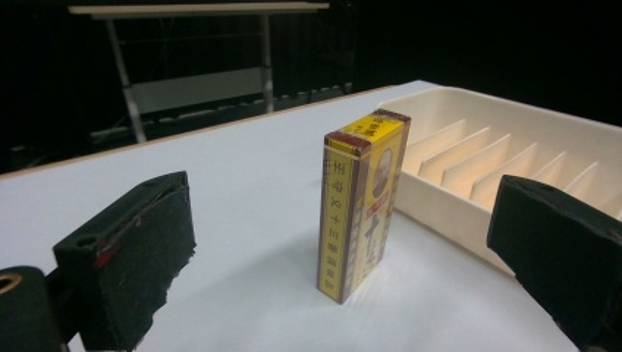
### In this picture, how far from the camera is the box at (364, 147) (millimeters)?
roughly 165 millimeters

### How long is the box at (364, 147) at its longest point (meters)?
roughly 0.129 meters

